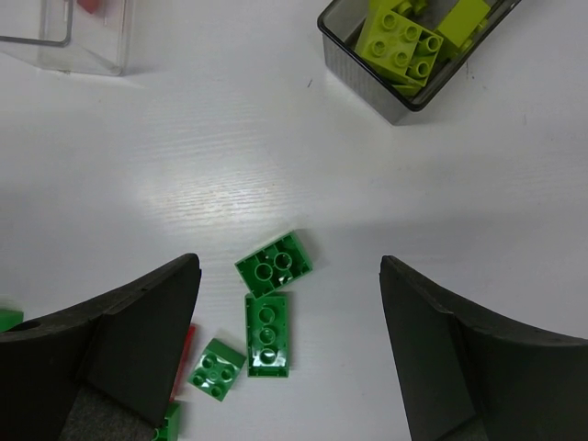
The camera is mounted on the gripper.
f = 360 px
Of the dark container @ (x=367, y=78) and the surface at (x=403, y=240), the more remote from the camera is the surface at (x=403, y=240).
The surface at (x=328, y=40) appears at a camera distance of 21.2 cm.
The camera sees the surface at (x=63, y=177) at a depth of 28.7 cm.
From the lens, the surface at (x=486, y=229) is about 26.8 cm away.
